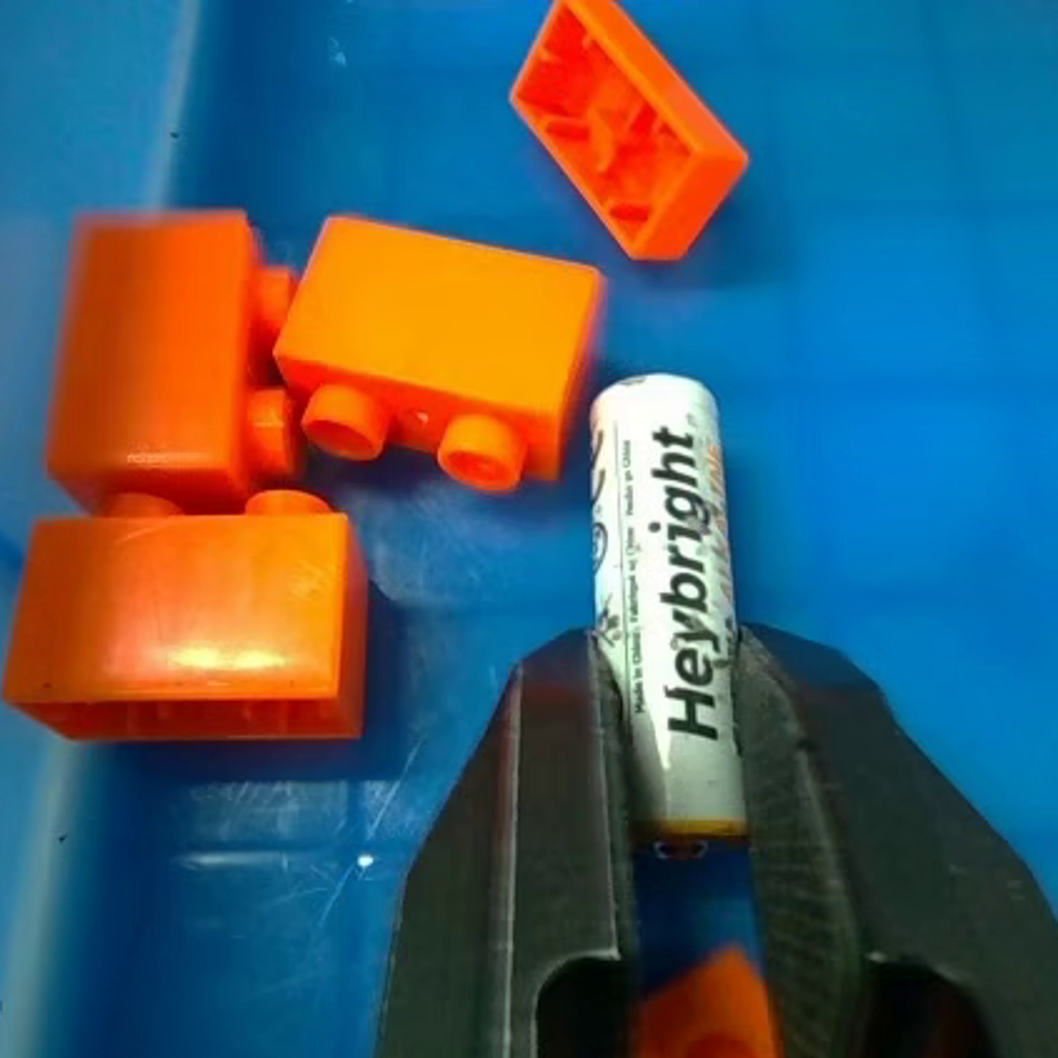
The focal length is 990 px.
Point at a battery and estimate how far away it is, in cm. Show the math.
Position in the image: (664, 569)
Edge pixels: (595, 610), (732, 604)
Size in the image = sqrt((732 - 595)^2 + (610 - 604)^2) = 137 px
True size: about 1.3 cm
Distance from the camera = focal length * true size / size in the image = 990 * 1.3 / 137 = 9.4 cm
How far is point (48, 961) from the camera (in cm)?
9.1
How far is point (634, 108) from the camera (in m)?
0.12
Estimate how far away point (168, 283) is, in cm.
10.2
